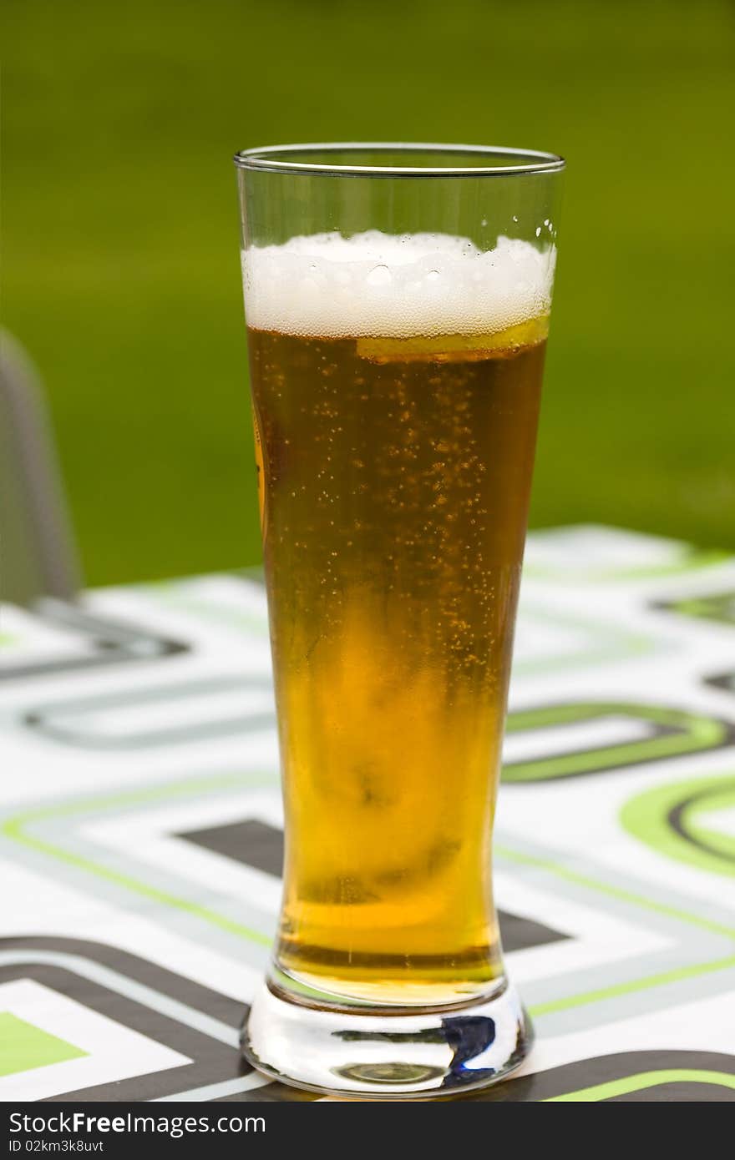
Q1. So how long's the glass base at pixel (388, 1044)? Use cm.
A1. 6.9 cm

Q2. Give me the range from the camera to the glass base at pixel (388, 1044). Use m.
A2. 0.676 m

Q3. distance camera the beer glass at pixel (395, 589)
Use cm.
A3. 66.6 cm

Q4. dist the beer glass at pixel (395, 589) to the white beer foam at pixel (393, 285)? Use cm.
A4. 7.1 cm

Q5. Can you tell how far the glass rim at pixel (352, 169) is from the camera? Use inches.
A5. 25.5 in

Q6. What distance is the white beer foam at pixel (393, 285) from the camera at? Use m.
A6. 0.654 m

